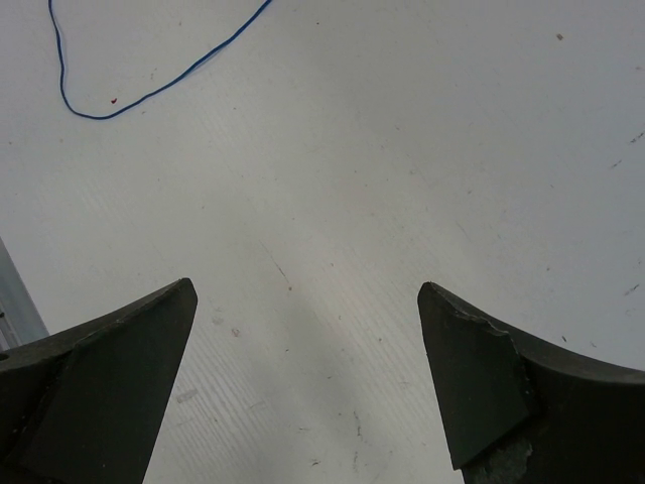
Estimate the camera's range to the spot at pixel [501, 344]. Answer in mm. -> 89 mm
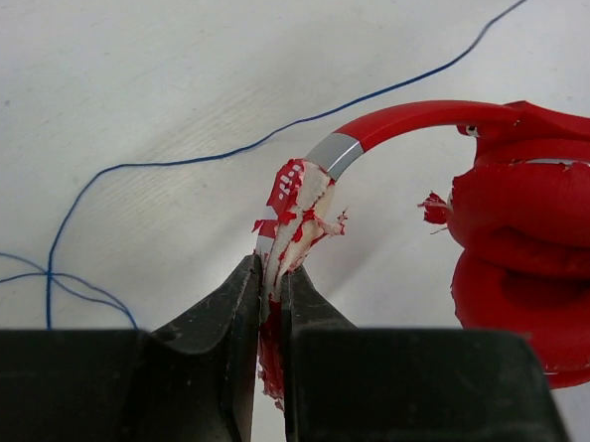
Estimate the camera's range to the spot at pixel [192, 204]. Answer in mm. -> 291 mm
